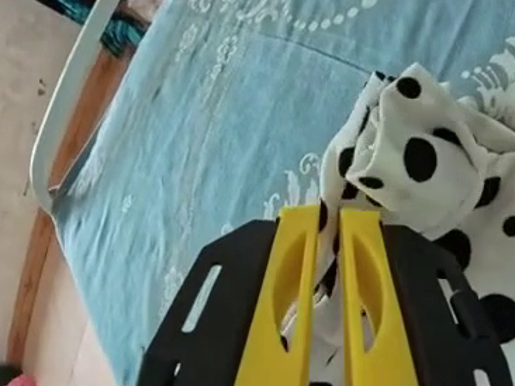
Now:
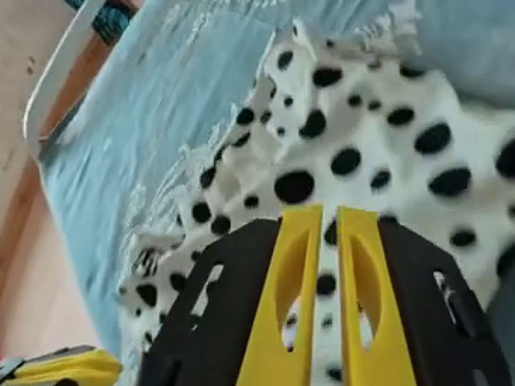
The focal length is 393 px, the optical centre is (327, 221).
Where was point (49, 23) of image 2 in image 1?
[55, 42]
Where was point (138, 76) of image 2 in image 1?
[154, 119]
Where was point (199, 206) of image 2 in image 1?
hidden
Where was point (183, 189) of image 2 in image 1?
hidden
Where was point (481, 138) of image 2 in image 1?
out of view
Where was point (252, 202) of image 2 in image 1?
hidden
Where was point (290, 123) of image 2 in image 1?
hidden
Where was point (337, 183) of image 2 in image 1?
hidden
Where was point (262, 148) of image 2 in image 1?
hidden
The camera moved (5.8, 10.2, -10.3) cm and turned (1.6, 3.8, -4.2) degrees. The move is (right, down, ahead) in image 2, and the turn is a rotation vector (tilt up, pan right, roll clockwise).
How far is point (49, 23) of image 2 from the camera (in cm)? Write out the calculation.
Same point in image 1: (55, 42)
Lens distortion: too large to triangulate
Depth ≈ 225.6 cm
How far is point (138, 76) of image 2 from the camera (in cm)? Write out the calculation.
Same point in image 1: (154, 119)
Lens distortion: too large to triangulate
Depth ≈ 63.2 cm
